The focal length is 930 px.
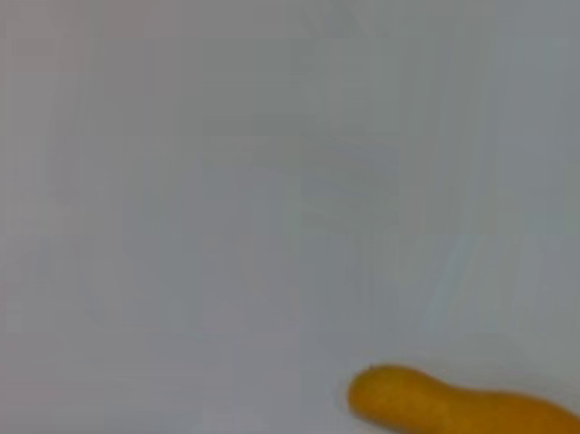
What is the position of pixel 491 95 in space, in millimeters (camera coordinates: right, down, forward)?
(66, -39, 301)

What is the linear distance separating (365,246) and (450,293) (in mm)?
29

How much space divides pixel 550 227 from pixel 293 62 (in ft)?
0.334

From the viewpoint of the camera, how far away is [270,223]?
28.4cm

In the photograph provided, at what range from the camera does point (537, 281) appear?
268 millimetres

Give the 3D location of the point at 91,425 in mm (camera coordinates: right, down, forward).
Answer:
(-55, 57, 258)

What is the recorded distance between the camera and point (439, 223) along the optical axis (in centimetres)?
27.9

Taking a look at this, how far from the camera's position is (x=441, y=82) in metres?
0.305

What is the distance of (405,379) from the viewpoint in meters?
0.253

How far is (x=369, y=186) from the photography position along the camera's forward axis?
0.944ft

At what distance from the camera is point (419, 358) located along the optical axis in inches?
10.21

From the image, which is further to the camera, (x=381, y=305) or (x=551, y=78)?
(x=551, y=78)

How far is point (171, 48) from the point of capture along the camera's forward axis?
32.1 centimetres

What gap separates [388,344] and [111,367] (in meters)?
0.079

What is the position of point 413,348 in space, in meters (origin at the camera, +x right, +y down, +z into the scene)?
(0.035, 0.037, 0.261)

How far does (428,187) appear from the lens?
11.25 inches

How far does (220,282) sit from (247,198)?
0.096 ft

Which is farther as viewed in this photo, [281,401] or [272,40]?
[272,40]

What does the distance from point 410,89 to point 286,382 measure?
107mm

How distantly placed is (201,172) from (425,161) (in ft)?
0.233

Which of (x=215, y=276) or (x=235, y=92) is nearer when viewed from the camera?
(x=215, y=276)
